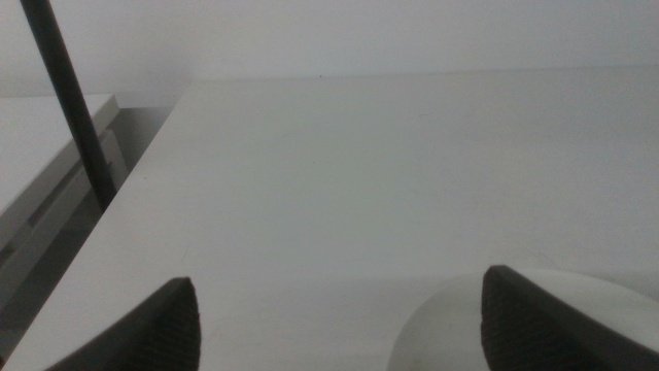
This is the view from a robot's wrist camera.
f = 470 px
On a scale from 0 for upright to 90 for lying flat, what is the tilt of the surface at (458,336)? 90 degrees
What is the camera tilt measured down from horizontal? 33 degrees
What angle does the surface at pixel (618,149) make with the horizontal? 0 degrees
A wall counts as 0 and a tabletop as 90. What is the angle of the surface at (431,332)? 59 degrees
